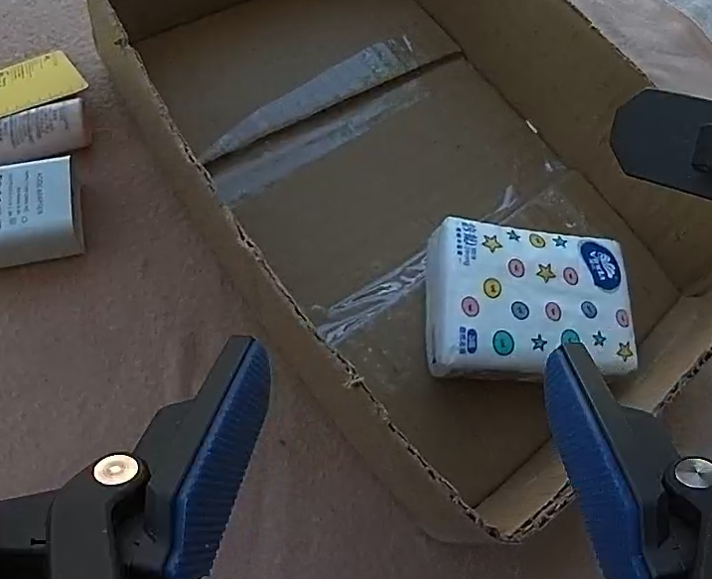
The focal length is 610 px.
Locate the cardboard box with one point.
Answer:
(167, 108)

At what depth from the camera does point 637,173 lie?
112 millimetres

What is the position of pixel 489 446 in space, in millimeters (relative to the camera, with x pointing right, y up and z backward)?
(47, -58, -214)

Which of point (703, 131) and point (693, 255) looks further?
point (693, 255)

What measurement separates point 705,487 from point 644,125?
0.07 m

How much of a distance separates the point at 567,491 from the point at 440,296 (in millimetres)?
79

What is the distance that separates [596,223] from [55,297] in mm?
226

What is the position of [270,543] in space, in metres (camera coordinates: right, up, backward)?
(-0.030, -0.087, -0.194)

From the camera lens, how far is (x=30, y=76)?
0.23m

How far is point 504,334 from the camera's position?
7.76 inches

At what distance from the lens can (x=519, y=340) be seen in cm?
19.7

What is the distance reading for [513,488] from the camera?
199 millimetres

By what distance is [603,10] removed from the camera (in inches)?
12.97

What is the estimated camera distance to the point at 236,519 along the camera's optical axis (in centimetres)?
19.5

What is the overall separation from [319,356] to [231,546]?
83 mm

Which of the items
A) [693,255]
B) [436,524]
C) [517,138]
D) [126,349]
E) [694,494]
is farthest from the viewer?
[517,138]

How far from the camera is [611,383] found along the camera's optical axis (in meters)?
0.21

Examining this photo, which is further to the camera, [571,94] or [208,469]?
[571,94]
